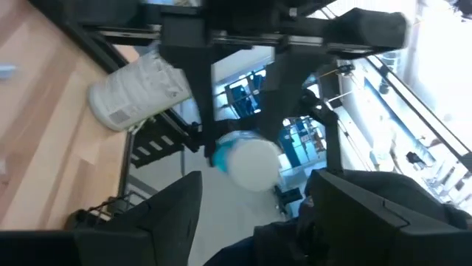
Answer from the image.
Prompt: In the camera's picture, would you move the gripper up or down to point at the white cap?
Response: up

